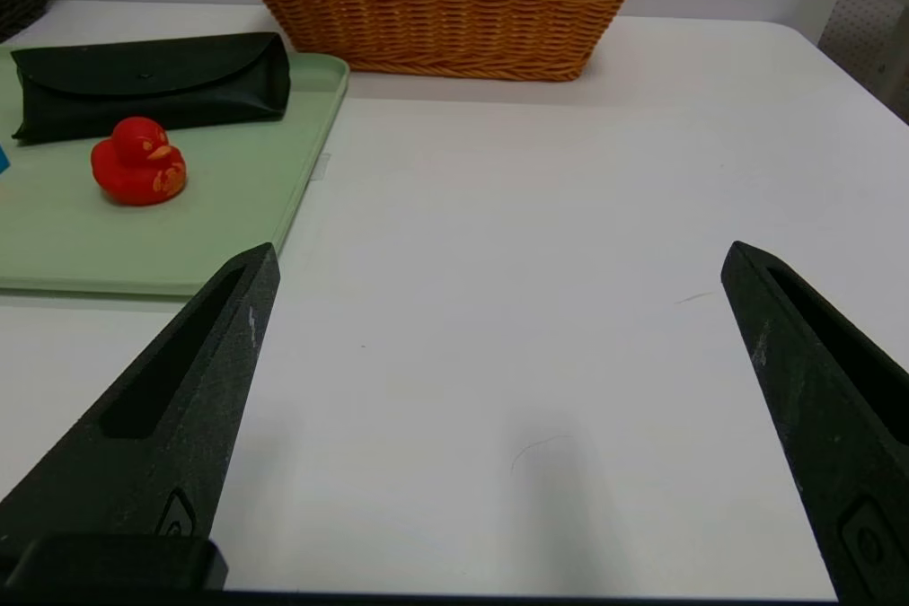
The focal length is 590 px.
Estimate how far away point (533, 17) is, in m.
0.40
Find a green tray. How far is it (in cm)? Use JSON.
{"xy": [34, 236], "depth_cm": 28.8}
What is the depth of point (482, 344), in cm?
24.4
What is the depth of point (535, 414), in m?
0.22
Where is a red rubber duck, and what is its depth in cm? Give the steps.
Location: (138, 164)
Endpoints: (104, 190), (168, 143)
Apparent size = √((168 − 104)² + (190 − 143)²) = 79 px
Physical size ≈ 4.1 cm
Depth = focal length × physical size ÷ apparent size = 590 × 4.1 ÷ 79 = 30.6 cm
